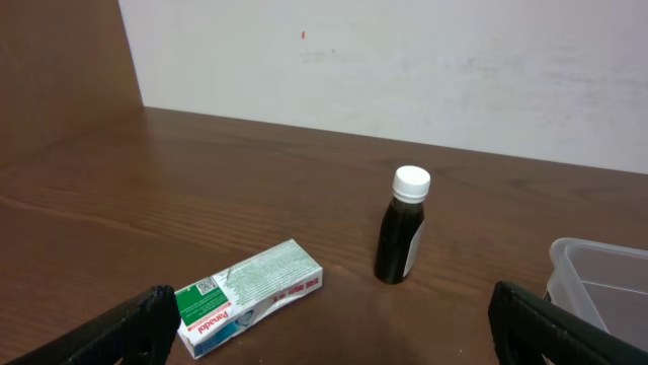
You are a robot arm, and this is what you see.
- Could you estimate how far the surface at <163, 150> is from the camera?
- Approximately 53.4 cm
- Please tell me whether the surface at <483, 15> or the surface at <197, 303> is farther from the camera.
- The surface at <483, 15>
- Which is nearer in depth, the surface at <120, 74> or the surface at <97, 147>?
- The surface at <97, 147>
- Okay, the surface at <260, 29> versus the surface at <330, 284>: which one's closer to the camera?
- The surface at <330, 284>
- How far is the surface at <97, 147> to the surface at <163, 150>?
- Approximately 11.0 cm
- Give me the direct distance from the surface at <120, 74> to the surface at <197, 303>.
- Approximately 57.3 cm
